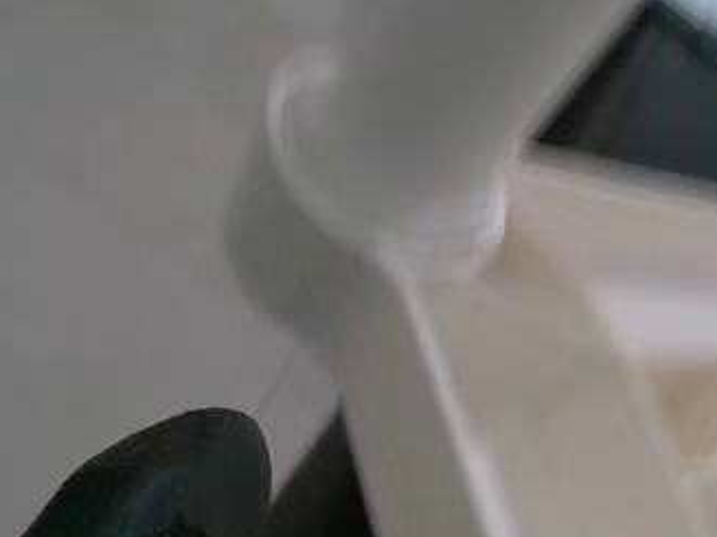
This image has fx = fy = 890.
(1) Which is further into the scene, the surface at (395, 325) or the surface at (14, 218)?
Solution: The surface at (14, 218).
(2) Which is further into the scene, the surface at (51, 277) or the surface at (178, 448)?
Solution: The surface at (51, 277).
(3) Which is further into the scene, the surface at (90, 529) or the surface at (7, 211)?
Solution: The surface at (7, 211).
